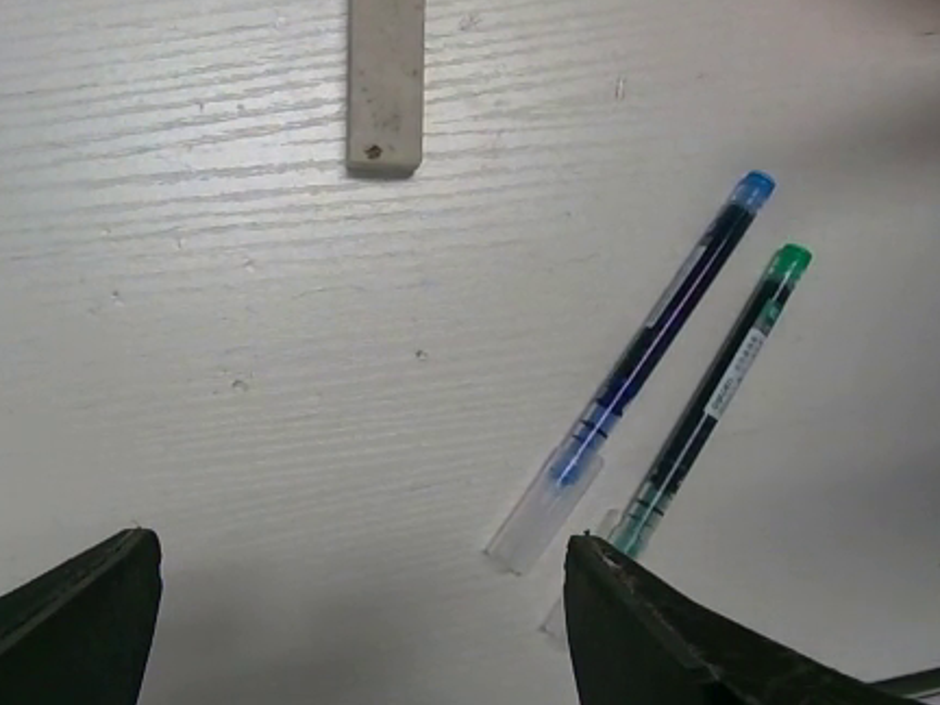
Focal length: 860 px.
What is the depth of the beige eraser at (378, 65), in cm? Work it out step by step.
True size ≈ 2.0 cm
Edges: (350, 65), (424, 67)
Size in pixels = sqrt((424 - 350)^2 + (67 - 65)^2) = 74 px
Depth = focal length * true size / size in pixels = 860 * 2.0 / 74 = 23.2 cm
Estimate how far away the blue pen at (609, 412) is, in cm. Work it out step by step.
True size ≈ 14.3 cm
Edges: (503, 567), (771, 178)
Size in pixels = sqrt((771 - 503)^2 + (567 - 178)^2) = 472 px
Depth = focal length * true size / size in pixels = 860 * 14.3 / 472 = 26.1 cm
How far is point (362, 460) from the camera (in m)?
0.26
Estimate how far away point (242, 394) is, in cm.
24.9
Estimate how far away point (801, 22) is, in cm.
25.7
